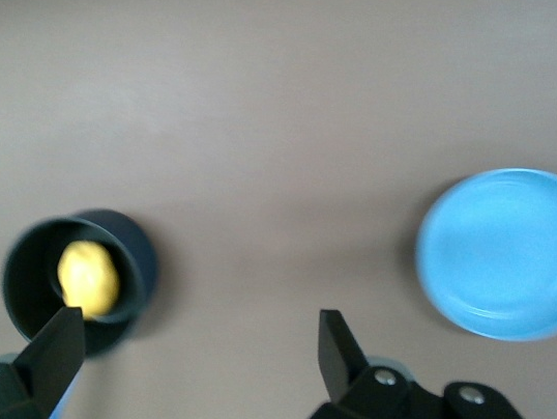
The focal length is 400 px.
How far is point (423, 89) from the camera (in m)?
0.47
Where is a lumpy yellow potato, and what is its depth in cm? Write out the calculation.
Position in the image: (87, 272)
Opposite edges: (79, 241), (98, 316)
Size in the image = √((98 − 79)² + (316 − 241)²) = 77 px
True size ≈ 9.2 cm
Distance from the camera = focal length × true size ÷ size in the image = 400 × 9.2 ÷ 77 = 47.8 cm
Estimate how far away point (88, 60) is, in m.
0.52
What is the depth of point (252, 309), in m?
0.52
